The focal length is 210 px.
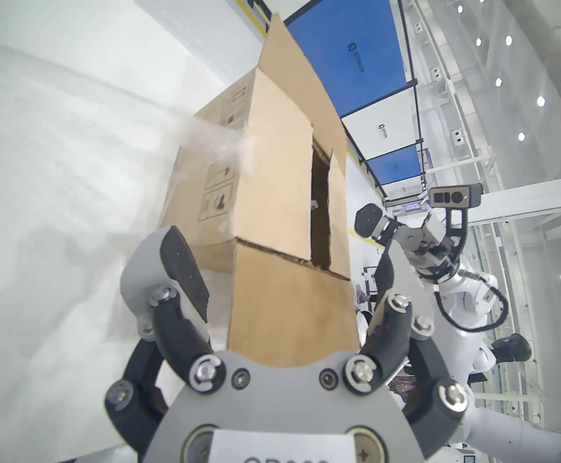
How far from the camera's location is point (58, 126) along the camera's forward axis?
21.7cm

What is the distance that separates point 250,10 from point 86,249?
2519 mm

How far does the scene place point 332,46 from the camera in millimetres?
2116

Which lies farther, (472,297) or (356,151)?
(356,151)

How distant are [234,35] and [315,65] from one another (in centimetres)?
117.0

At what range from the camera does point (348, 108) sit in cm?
297.4

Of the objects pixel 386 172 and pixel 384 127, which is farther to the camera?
pixel 386 172

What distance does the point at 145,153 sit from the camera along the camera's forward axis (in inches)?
11.57

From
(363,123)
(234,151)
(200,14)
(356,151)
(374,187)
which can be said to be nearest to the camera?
(234,151)

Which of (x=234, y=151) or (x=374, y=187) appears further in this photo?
(x=374, y=187)

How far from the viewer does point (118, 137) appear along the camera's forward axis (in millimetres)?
267

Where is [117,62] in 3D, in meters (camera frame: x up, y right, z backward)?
(0.239, -0.239, -0.272)

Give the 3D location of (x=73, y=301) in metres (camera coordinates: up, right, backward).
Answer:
(-0.072, -0.221, -0.204)

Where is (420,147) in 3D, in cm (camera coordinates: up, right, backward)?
(156.3, 250.2, -381.2)

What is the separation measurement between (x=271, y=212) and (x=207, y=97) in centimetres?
32.4

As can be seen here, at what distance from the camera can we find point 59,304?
193 mm

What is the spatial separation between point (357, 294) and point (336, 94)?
2.639 meters

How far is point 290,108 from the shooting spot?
12.04 inches

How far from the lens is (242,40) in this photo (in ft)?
5.179

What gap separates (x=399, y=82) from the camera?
2.533m

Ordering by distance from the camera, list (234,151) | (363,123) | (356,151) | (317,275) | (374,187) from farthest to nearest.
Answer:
1. (374,187)
2. (356,151)
3. (363,123)
4. (317,275)
5. (234,151)

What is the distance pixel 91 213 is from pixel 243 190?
0.190 meters

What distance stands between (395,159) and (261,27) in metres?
3.399
